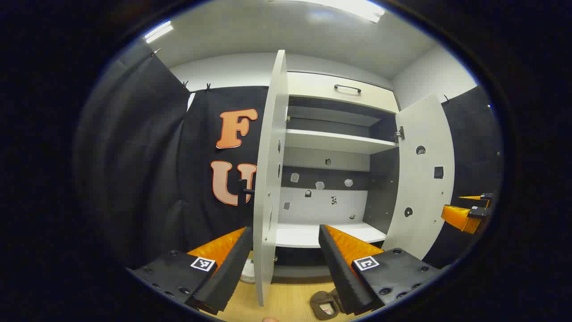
**Question:** How far does point 253,141 lie from the point of view of this shot? (in mm)
**Answer:** approximately 809 millimeters

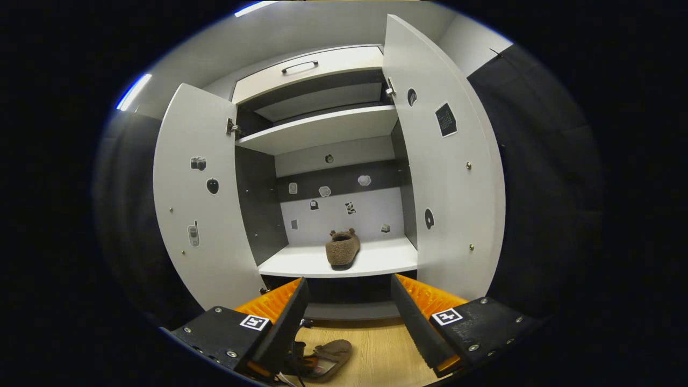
**Question:** How far does point 313,166 lie from the point of view of this shot? (in mm)
**Answer:** approximately 690 millimeters

